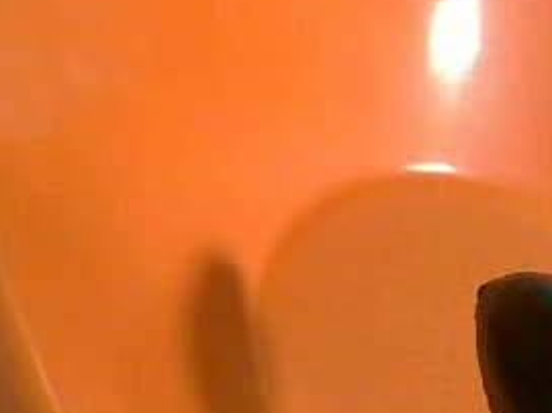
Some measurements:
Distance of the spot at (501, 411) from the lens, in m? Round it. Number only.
0.10

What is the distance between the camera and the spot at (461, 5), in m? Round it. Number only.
0.18

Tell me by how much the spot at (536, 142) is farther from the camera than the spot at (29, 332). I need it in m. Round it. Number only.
0.11

